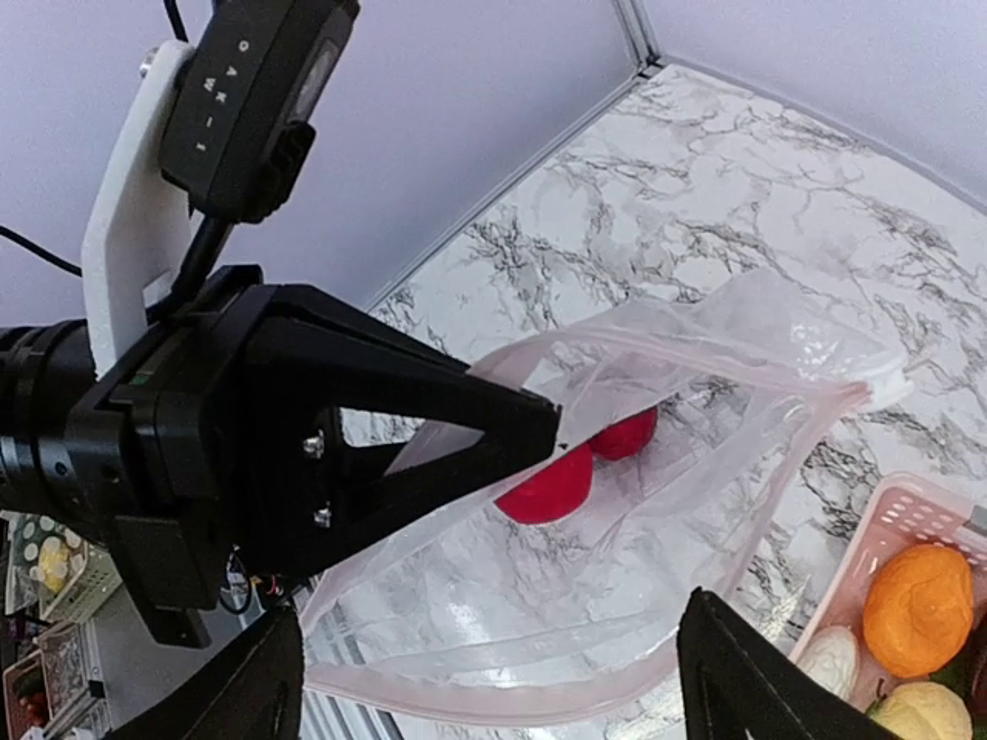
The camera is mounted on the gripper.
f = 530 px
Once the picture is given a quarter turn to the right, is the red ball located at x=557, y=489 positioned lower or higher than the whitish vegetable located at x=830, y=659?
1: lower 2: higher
2
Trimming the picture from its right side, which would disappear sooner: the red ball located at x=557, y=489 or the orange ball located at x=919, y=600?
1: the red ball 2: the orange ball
2
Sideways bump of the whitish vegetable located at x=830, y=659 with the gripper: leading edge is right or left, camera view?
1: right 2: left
1
